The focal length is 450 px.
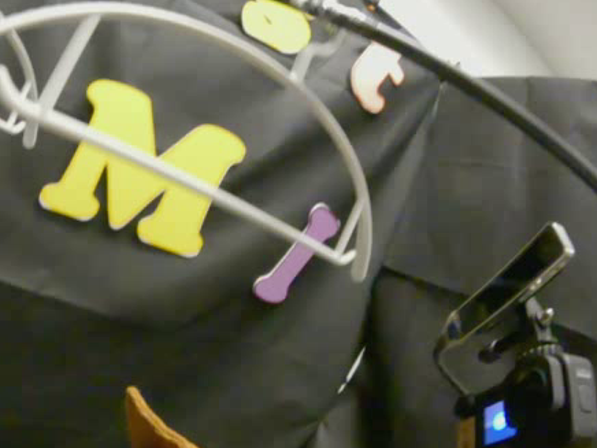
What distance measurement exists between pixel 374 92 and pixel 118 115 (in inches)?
24.39

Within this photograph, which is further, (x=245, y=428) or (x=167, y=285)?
(x=245, y=428)

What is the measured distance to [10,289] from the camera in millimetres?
596

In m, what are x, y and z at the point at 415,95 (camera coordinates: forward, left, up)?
(1.112, -0.336, 0.383)

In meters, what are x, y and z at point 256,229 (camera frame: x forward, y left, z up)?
(0.887, 0.083, -0.012)

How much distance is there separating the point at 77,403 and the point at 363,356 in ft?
2.37

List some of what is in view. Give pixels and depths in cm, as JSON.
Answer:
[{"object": "dark curved rail", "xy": [488, 95], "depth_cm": 28.4}]

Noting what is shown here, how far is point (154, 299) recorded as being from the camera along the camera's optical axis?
0.77 metres

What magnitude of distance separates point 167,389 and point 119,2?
2.880 ft

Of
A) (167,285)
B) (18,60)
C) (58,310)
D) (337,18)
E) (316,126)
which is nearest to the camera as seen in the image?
(337,18)

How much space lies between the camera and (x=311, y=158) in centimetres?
96.1

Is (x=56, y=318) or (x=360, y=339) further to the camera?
(x=360, y=339)

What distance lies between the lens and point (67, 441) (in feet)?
2.41

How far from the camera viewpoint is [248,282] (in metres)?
0.90

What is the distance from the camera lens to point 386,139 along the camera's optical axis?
1067 millimetres

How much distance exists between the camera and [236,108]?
826mm

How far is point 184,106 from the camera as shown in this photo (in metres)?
0.76

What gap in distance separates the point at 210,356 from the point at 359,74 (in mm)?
797
